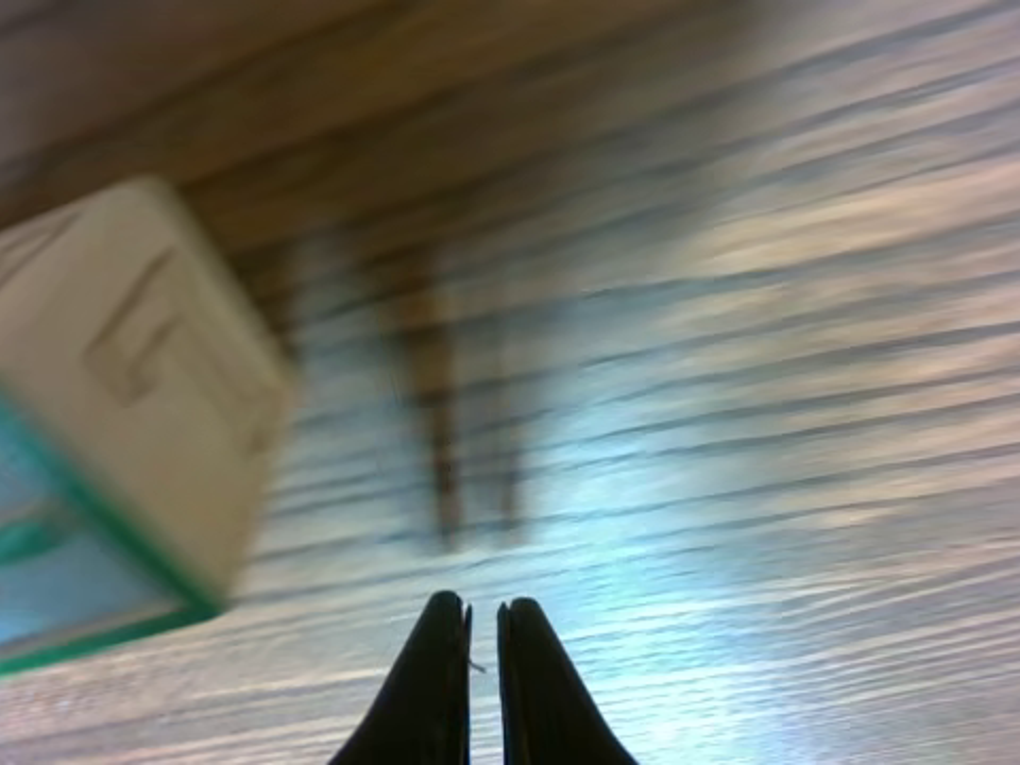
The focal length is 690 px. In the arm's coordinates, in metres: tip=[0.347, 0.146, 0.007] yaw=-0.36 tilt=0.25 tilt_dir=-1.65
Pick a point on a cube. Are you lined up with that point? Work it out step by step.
Cube: at (64, 392)
Where the gripper would land: (496, 556)
Gap right in the image ≈ -0.032 m
Gap up in the image ≈ 0.055 m
Image right, in the arm's axes = (cos(yaw), sin(yaw)) = (cos(-0.36), sin(-0.36)) = (0.936, -0.352)
Image up, in the arm's axes = (-sin(yaw), cos(yaw)) = (0.352, 0.936)
Move = gap right × image right + gap up × image up = -0.032 × (0.936, -0.352) + 0.055 × (0.352, 0.936) = (-0.011, 0.063) m
Goal = tip + move = (0.347, 0.146) + (-0.011, 0.063) = (0.336, 0.209) m
Distance to move = √((-0.011)² + 0.063²) = 0.064 m
Lined up (within 0.02 m)? 0.064 ≥ 0.02, so no
